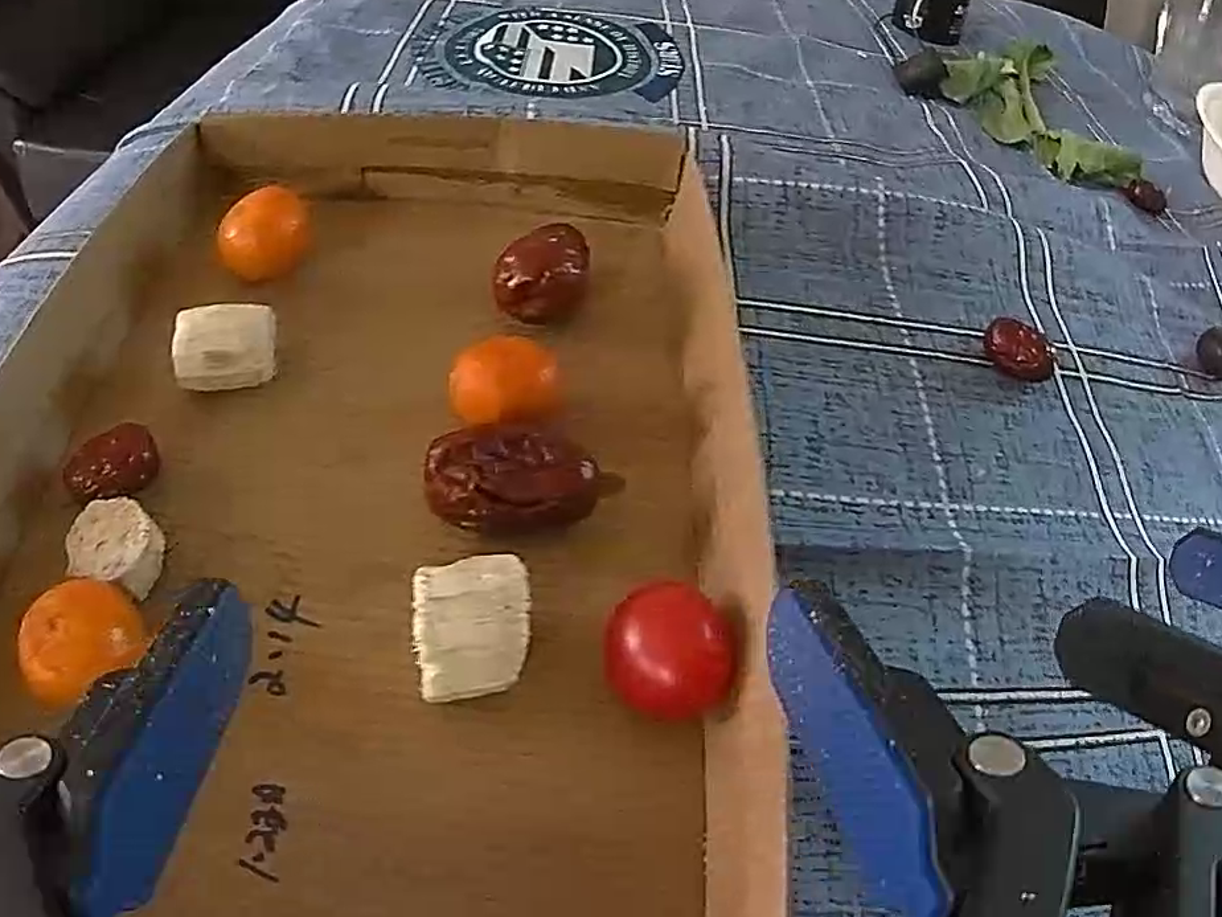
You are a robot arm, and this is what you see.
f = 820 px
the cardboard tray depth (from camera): 14.9 cm
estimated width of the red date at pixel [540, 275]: 3.1 cm
